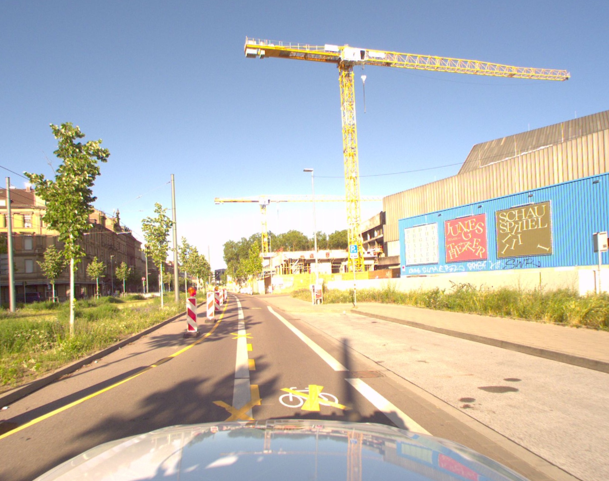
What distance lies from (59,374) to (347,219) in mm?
68783

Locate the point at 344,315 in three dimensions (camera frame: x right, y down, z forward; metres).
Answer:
(1.70, 3.34, 16.04)

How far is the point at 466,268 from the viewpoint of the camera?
37654mm

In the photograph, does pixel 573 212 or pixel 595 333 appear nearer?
pixel 595 333

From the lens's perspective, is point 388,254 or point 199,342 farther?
point 388,254

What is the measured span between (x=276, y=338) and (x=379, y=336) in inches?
113

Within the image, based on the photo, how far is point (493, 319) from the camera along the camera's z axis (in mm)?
10838

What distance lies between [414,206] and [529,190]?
3463 centimetres

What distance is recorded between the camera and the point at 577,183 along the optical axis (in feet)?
101

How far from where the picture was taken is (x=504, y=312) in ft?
38.0

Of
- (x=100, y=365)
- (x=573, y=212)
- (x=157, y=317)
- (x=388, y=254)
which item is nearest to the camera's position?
(x=100, y=365)

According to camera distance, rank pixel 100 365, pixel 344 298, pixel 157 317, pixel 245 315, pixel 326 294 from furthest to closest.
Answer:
pixel 326 294, pixel 344 298, pixel 245 315, pixel 157 317, pixel 100 365

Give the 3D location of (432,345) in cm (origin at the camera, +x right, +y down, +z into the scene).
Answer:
(283, 235, 815)

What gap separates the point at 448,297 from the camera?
47.9 ft

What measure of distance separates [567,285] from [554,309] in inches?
109

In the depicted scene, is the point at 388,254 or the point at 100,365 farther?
the point at 388,254

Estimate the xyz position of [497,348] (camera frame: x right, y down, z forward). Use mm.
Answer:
(3901, 2211, 7583)

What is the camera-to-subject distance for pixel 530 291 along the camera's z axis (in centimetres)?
1275

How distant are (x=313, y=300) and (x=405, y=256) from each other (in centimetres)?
2333

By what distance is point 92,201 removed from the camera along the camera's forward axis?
9.62m

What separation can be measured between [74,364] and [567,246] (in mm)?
35217

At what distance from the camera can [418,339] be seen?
29.4 ft

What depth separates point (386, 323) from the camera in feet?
40.8
